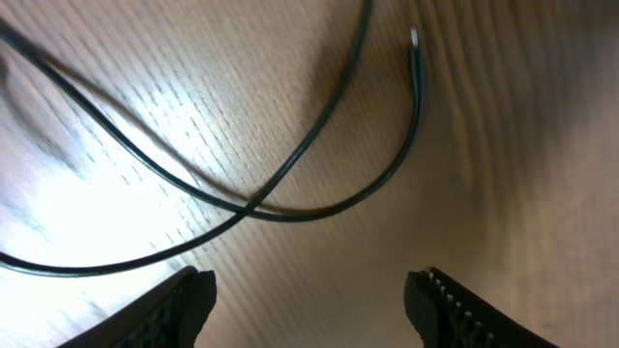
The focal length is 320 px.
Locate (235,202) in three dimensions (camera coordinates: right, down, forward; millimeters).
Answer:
(-45, 16, 185)

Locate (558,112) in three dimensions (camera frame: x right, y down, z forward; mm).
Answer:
(153, -38, 192)

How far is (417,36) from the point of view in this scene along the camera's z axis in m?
0.164

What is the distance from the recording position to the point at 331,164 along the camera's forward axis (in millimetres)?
184

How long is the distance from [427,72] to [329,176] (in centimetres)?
7.9

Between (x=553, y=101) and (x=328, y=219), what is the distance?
0.509 feet

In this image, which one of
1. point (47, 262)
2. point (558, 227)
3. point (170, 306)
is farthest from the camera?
point (558, 227)

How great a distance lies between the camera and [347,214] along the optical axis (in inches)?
7.79

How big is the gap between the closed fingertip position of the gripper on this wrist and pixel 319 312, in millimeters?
145

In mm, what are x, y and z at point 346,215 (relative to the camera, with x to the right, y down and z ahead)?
(22, 26, 198)

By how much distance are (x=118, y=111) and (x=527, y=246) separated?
27.9 centimetres

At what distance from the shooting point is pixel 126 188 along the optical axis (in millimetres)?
173

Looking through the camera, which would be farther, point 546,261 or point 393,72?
point 546,261

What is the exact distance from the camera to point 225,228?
7.47 inches

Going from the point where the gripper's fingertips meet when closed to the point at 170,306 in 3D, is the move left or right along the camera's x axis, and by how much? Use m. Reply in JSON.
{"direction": "left", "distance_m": 0.034}

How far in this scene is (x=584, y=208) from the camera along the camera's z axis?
223 millimetres

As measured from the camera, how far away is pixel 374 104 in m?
0.174

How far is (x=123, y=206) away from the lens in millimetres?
176

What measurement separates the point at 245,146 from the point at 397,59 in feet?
0.310

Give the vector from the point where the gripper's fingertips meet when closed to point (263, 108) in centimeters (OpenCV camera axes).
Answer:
(-2.4, -6.9, 7.2)

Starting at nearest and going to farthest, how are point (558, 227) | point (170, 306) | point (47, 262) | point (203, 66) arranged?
point (170, 306) → point (203, 66) → point (47, 262) → point (558, 227)

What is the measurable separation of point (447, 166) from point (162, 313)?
6.88 inches

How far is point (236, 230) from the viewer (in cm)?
19.2

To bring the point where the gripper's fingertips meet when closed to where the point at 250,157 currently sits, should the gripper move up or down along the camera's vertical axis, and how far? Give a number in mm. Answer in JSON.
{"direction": "up", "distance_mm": 43}

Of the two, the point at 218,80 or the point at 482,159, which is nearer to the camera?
the point at 218,80

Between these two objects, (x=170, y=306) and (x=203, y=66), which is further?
(x=203, y=66)

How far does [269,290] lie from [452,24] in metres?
0.194
